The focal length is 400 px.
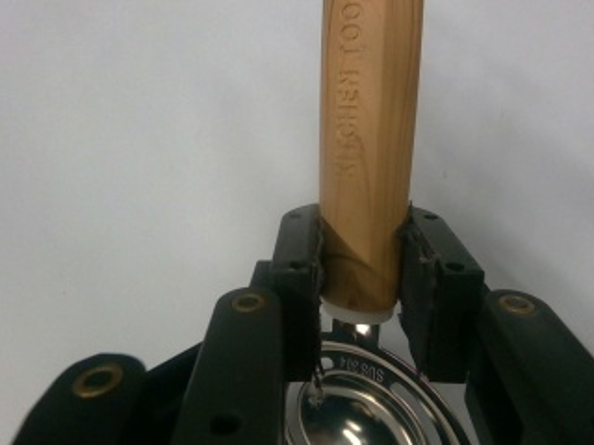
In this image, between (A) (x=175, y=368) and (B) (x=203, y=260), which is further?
(B) (x=203, y=260)

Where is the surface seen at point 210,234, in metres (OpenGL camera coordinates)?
(-0.037, -0.005, -0.178)

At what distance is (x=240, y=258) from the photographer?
17.2 centimetres

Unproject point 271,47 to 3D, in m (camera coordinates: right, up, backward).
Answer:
(-0.012, 0.087, -0.200)

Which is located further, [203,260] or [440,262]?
[203,260]

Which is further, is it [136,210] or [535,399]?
[136,210]

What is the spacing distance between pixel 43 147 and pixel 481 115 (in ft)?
0.688

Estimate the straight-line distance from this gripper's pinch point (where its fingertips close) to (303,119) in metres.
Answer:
0.091

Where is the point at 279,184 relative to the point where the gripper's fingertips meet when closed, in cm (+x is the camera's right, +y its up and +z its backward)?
(-2.2, 2.3, -6.6)

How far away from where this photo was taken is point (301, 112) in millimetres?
186

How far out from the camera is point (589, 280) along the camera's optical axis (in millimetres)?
144

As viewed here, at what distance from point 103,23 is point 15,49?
2.03 inches

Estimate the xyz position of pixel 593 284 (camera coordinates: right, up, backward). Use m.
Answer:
(0.110, -0.023, -0.144)

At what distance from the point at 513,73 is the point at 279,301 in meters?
0.162

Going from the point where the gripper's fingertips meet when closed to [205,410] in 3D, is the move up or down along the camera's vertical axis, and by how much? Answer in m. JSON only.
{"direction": "down", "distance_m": 0.017}

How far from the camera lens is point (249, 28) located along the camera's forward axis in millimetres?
205

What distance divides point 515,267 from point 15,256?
21.8 cm

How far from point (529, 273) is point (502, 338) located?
102mm

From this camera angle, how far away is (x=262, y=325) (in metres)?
0.066

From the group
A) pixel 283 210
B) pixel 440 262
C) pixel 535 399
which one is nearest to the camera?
pixel 535 399

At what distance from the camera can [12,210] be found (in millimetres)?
200

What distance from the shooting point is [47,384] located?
6.79 inches

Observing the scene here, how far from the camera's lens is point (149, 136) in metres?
0.198

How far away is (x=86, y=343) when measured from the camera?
0.174m

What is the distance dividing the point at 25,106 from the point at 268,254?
157 millimetres

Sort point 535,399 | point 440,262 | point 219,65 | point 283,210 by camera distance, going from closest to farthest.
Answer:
point 535,399 → point 440,262 → point 283,210 → point 219,65

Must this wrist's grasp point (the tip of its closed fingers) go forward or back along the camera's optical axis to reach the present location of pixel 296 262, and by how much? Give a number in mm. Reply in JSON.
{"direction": "back", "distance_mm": 33}
